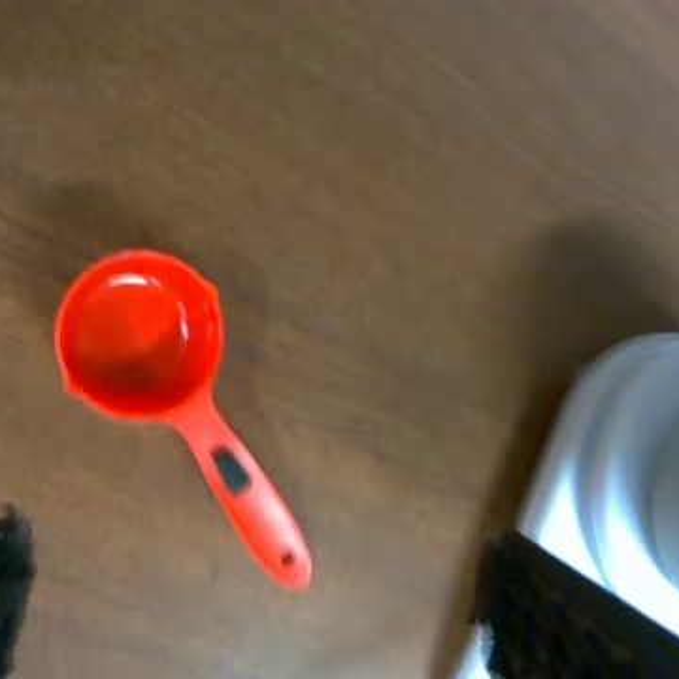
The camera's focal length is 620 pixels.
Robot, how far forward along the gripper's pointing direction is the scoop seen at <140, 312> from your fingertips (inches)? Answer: Approx. 5.6 in.
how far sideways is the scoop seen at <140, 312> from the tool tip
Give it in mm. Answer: Roughly 47 mm to the left for the scoop seen at <140, 312>.
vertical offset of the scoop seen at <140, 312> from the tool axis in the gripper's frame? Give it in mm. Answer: The TCP, moving up or down in the end effector's frame to center on the scoop seen at <140, 312>, needs to go 20 mm down.
